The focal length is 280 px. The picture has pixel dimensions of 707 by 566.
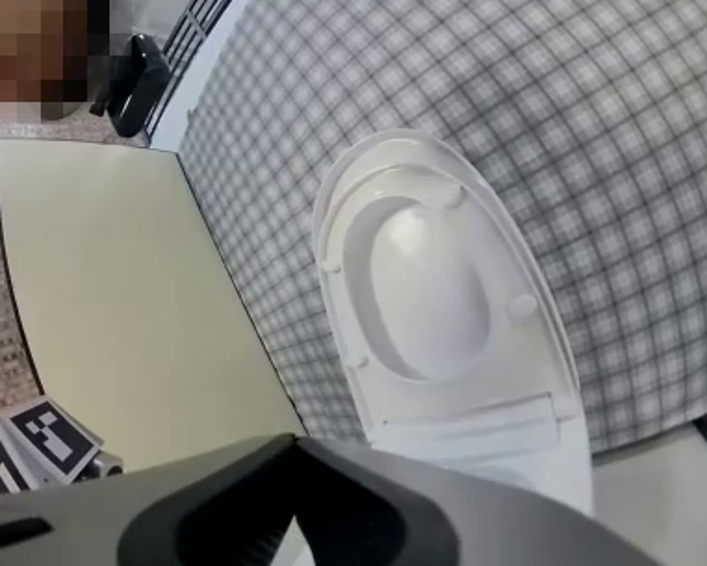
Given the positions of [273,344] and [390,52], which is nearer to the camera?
[390,52]

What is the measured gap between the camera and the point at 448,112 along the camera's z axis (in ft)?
1.943

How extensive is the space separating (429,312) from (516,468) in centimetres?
27.9

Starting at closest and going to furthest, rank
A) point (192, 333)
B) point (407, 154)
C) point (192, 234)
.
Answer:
1. point (407, 154)
2. point (192, 333)
3. point (192, 234)

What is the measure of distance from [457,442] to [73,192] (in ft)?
4.496

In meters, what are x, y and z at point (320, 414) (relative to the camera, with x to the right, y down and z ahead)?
(-0.125, 0.552, 1.100)

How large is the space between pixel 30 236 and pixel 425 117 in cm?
121.0

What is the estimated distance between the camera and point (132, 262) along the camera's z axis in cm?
83.3

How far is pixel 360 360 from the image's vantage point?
512 mm

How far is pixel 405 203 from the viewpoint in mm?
497

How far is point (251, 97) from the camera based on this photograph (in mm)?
848

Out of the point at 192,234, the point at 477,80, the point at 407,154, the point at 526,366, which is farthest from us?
the point at 192,234

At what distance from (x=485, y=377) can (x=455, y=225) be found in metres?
0.230

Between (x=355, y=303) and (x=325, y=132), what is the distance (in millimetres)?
513

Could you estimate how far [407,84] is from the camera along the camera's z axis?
24.05 inches

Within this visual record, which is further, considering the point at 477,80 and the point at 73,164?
the point at 73,164

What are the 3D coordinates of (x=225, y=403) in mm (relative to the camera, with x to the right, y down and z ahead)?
(-474, 462, 932)

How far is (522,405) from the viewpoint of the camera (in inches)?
15.21

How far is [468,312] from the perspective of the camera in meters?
0.468

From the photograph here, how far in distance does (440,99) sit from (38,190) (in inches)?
50.69

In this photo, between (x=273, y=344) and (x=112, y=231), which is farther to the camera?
(x=273, y=344)

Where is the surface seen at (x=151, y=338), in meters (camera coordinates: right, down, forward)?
(-0.688, 0.189, 0.791)

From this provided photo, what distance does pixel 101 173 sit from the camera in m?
0.827
